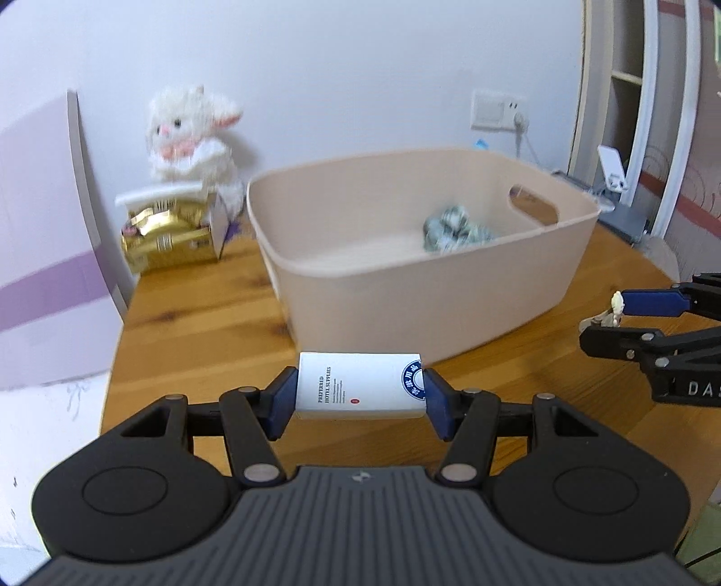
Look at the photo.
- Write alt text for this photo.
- A black gripper holds a small white printed box in front of a pale bin on a wooden table.
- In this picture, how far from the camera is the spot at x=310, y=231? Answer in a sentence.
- It's 34.6 cm away.
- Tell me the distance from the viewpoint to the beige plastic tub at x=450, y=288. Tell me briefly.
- 19.2 cm from the camera.
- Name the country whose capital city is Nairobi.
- Nairobi is the capital of Kenya.
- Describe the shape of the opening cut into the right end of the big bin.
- It is a rounded, elongated oval.
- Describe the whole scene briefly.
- A black gripper holds a small white box with printing on it above a wooden table. Behind it sits a large pale bin with a bluish-green crumpled item inside, and a white plush toy rests on a gold package to the left. Part of another black robotic device shows at the right edge.
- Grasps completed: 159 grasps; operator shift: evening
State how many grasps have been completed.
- 159 grasps have been completed.
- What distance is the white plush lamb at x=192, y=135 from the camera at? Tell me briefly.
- Close to 39.3 cm.
